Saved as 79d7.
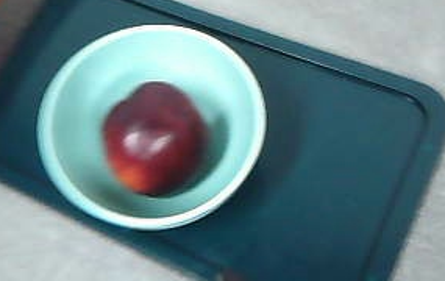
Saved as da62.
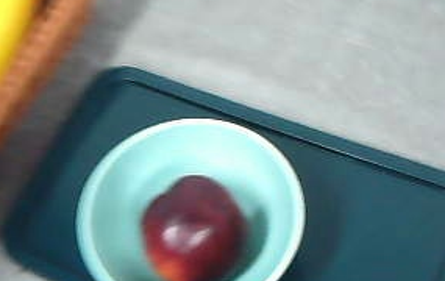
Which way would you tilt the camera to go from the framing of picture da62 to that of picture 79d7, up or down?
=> down
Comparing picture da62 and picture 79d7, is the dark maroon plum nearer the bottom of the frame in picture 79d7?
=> no
